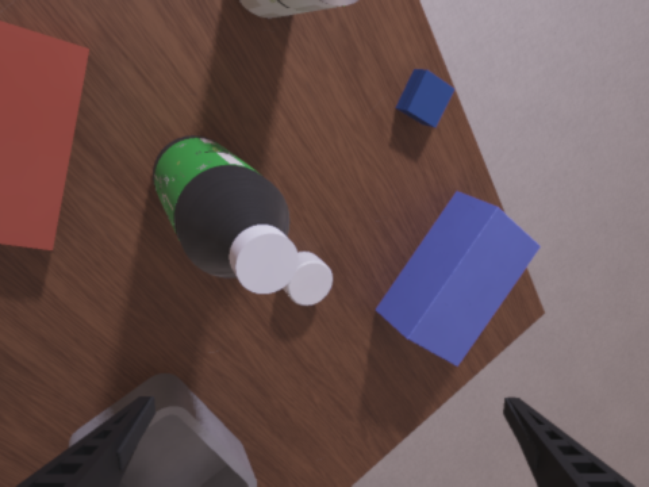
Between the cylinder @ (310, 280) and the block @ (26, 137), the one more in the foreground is the block.
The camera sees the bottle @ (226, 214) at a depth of twenty-five centimetres.
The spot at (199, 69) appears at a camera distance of thirty-eight centimetres.
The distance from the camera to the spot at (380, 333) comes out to fifty-three centimetres.
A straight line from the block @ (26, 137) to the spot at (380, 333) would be thirty-six centimetres long.
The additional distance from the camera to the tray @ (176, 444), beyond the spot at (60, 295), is eight centimetres.
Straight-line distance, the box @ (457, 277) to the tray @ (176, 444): thirty centimetres.
